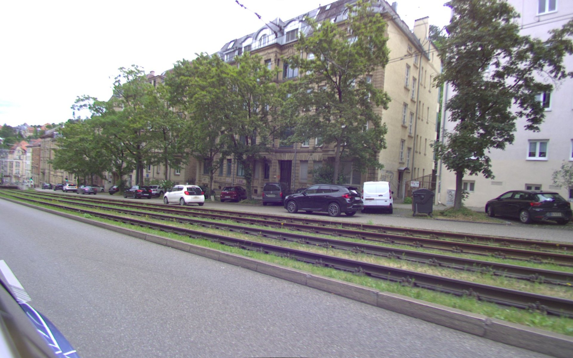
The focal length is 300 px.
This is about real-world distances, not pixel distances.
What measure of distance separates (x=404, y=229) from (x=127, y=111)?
38.6 meters

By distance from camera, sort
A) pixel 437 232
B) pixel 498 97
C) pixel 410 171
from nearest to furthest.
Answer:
pixel 437 232 < pixel 498 97 < pixel 410 171

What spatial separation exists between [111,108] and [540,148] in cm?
4074

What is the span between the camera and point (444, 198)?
20379 mm

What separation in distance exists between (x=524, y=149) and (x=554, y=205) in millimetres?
6799

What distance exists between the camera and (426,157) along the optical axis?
108 feet

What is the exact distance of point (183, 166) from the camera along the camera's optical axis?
3517 cm

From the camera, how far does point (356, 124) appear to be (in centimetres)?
2016

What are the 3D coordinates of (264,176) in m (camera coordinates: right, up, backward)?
(-1.88, 0.16, -32.20)

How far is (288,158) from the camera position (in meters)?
29.7

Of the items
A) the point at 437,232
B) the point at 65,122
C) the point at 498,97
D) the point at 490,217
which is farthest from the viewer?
the point at 65,122

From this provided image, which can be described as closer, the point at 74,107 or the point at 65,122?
the point at 74,107

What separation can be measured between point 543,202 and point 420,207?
15.7ft

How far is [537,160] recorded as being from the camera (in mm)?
17215

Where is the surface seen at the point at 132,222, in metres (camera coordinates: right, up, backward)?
(-4.90, -1.41, -9.74)

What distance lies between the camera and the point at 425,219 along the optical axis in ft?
44.4

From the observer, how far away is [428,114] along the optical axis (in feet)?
108

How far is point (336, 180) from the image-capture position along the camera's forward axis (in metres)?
19.0

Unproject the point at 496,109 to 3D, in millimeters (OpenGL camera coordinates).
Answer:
(9874, 3081, -13732)

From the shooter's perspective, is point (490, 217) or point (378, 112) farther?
point (378, 112)

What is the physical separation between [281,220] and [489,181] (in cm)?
1498

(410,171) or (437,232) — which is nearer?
(437,232)

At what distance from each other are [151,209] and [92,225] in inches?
224
